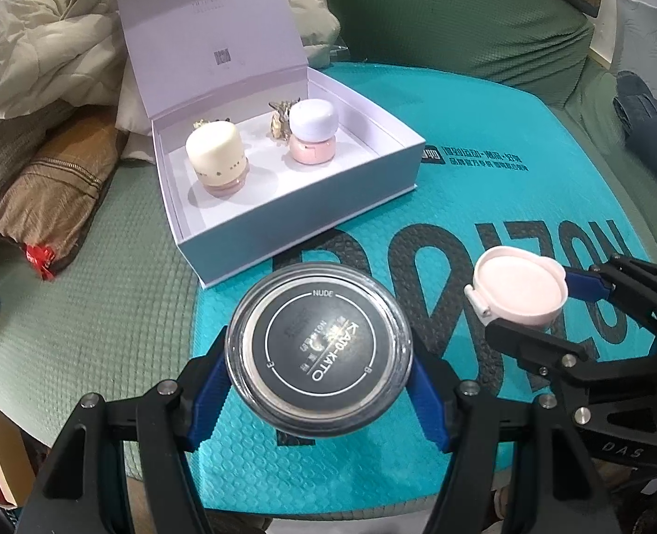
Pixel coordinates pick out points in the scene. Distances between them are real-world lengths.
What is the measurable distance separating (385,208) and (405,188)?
0.03 metres

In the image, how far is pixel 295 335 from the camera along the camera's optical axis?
0.290ft

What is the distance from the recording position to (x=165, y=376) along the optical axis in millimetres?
179

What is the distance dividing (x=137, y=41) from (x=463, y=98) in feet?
1.67

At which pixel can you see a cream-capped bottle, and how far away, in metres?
[217, 157], 0.223 metres

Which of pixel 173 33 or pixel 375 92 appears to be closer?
pixel 173 33

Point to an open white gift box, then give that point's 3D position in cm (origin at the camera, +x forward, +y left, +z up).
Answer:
[328, 206], at (22.3, 0.0, 4.8)

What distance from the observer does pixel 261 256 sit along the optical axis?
8.83 inches

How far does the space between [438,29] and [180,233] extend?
61.8 cm

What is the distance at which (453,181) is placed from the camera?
287mm

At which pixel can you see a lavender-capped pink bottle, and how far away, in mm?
[312,129], 248 mm

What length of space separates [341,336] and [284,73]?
1.163ft

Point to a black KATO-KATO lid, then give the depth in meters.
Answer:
(319, 351), 0.087 meters

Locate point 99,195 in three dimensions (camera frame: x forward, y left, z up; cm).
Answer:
(26.8, 28.9, 8.8)

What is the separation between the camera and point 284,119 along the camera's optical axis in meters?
0.29

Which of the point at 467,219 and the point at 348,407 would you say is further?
the point at 467,219

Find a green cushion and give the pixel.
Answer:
(96,304)

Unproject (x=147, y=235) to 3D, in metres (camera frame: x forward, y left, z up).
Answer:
(0.246, 0.182, 0.030)

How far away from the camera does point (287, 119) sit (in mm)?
289

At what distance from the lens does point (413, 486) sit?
14.2cm

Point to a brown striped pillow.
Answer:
(40, 188)

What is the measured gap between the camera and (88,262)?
0.23 m

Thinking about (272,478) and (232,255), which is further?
(232,255)
